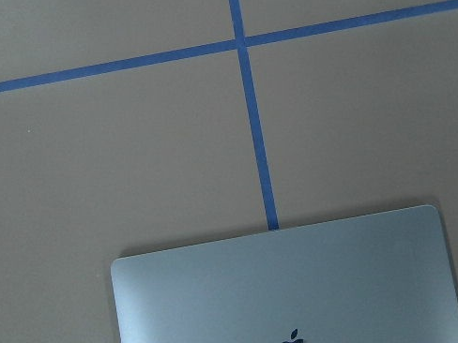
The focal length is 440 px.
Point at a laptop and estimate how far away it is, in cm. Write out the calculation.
Pixel: (362, 279)
Edge pixels: (119, 326), (451, 272)
Size in pixels = sqrt((451 - 119)^2 + (326 - 272)^2) = 336 px
Real size ≈ 30.7 cm
Depth = focal length * real size / size in pixels = 440 * 30.7 / 336 = 40.2 cm
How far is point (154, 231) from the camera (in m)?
0.416
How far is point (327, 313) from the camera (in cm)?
39.3
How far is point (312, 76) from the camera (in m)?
0.418
